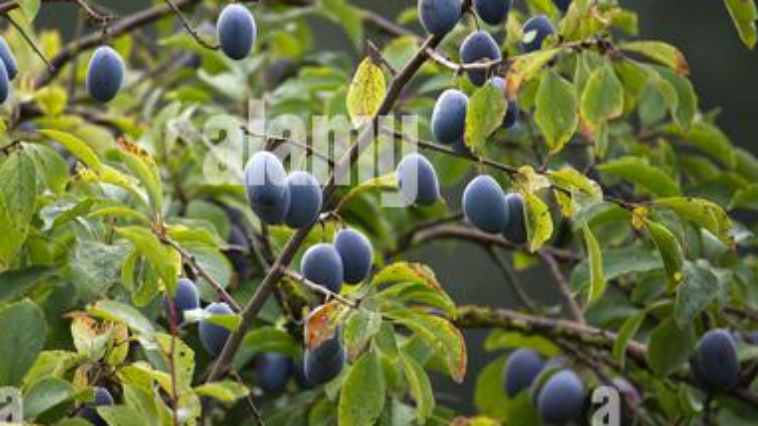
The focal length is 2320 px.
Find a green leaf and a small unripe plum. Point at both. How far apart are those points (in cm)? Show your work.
Green leaf: at (14, 341), depth: about 115.7 cm
Small unripe plum: at (267, 188), depth: about 108.9 cm
Gap across the image: about 14.9 cm
Depth gap = 115.7 - 108.9 = 6.8 cm
Straight-line distance = sqrt(gap across the image^2 + depth gap^2) = sqrt(14.9^2 + 6.8^2) = 16.4 cm
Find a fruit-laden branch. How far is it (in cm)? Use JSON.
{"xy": [327, 200], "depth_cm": 114.7}
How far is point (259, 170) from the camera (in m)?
1.098
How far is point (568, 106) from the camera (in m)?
1.108
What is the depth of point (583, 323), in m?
1.454
